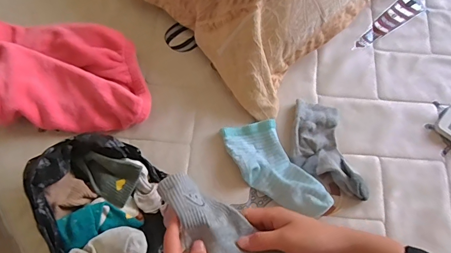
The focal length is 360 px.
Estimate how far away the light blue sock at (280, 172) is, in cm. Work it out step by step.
Edge pixels: (244, 125), (314, 218)
Actual span ≈ 18.3 cm
Apparent span = √((314 − 244)² + (218 − 125)²) = 116 px
Depth = focal length × actual span / apparent span = 360 × 18.3 / 116 = 56.8 cm
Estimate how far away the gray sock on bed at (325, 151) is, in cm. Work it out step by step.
Edge pixels: (311, 103), (349, 197)
Actual span ≈ 16.5 cm
Apparent span = √((349 − 311)² + (197 − 103)²) = 101 px
Depth = focal length × actual span / apparent span = 360 × 16.5 / 101 = 58.8 cm
